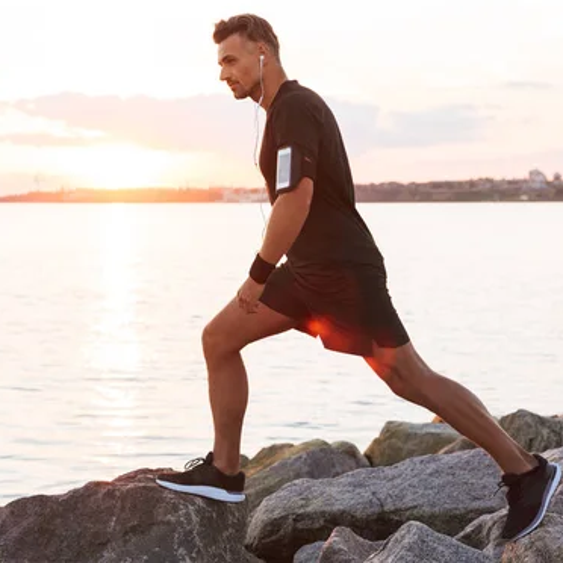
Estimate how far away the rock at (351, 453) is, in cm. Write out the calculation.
Opposite edges: (337, 440), (369, 466)
Actual span: about 36.8 cm
Span in pixels = sqrt((369 - 337)^2 + (466 - 440)^2) = 41 px
Focal length: about 1300 px
Depth = focal length * actual span / span in pixels = 1300 * 36.8 / 41 = 1166.8 cm
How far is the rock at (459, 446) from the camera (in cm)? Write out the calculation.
Opposite edges: (437, 453), (476, 445)
Actual span: about 33.7 cm
Span in pixels = sqrt((476 - 437)^2 + (453 - 445)^2) = 40 px
Depth = focal length * actual span / span in pixels = 1300 * 33.7 / 40 = 1095.3 cm
